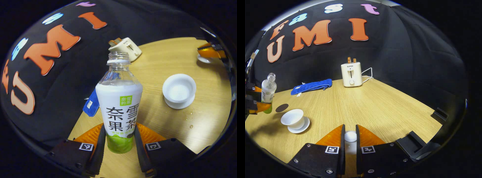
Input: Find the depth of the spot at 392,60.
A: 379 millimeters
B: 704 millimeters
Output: B
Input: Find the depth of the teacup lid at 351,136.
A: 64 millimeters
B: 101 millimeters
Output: B
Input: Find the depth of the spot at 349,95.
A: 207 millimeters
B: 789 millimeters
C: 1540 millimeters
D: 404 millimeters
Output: D
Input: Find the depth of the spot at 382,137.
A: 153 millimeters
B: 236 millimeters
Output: A
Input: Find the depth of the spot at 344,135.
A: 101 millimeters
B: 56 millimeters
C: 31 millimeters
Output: A
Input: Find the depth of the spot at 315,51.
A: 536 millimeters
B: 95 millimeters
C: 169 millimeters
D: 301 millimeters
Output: A
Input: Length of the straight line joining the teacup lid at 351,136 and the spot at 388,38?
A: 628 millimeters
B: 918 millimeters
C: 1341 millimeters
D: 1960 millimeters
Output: B
